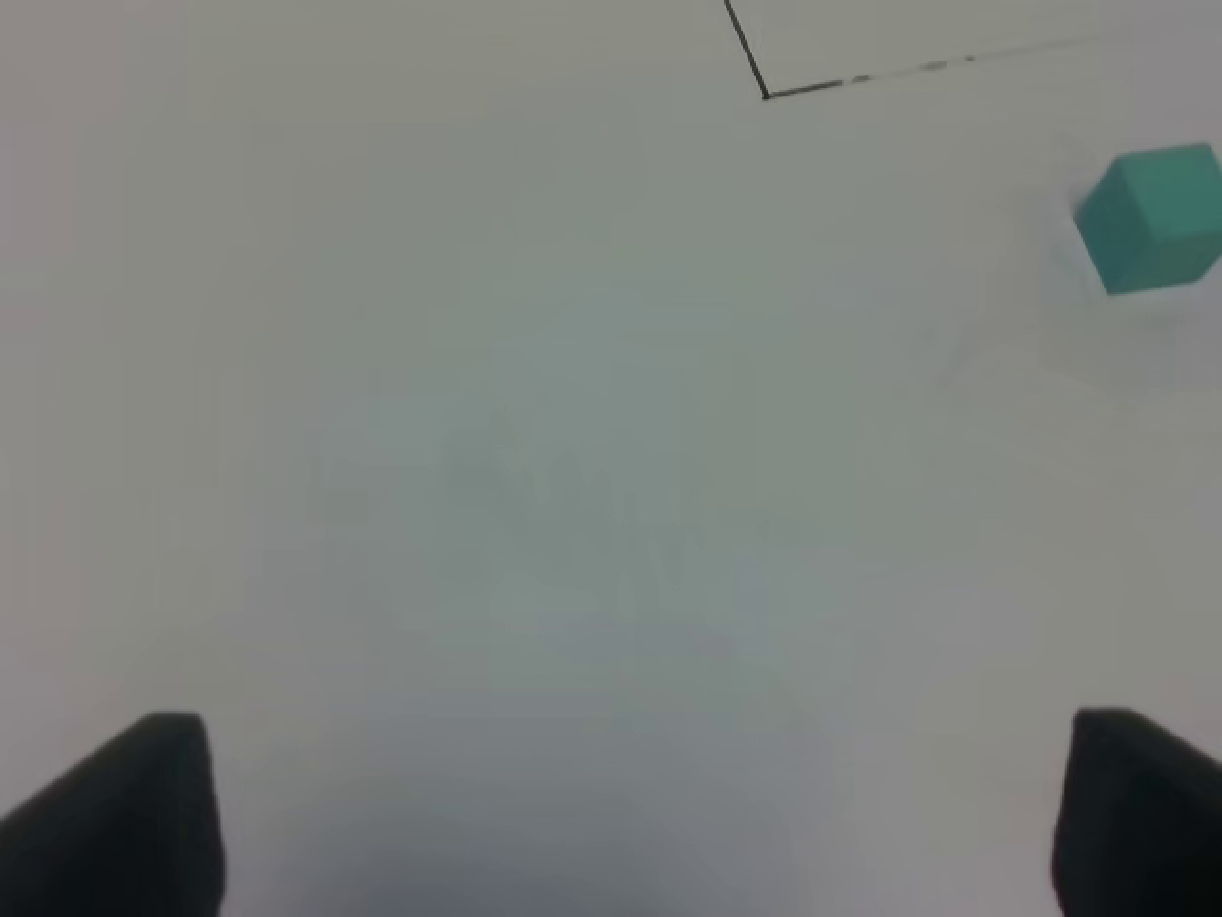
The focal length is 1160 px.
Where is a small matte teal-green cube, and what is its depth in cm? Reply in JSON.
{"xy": [1152, 218], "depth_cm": 42.5}
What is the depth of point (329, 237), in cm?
46.4
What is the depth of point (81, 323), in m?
0.45
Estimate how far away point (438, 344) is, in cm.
44.5
